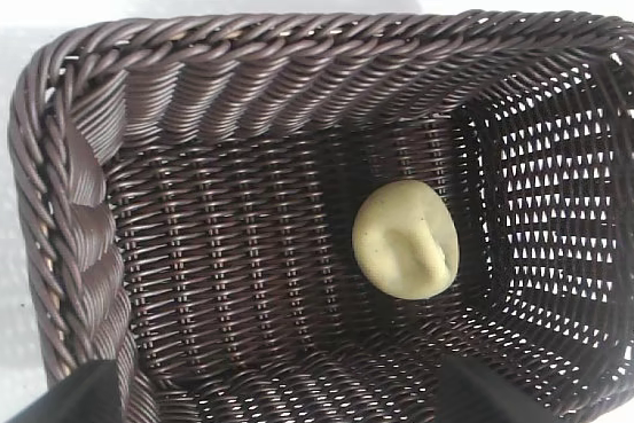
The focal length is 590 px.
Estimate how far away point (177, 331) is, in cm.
30.0
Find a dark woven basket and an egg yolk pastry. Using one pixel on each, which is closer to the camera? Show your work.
Dark woven basket: at (60, 230), depth ≈ 18.2 cm
Egg yolk pastry: at (407, 240), depth ≈ 31.5 cm
Compare the depths: 18.2 < 31.5
Closer to the camera: dark woven basket
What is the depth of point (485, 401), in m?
0.099
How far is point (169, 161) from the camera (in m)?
0.295
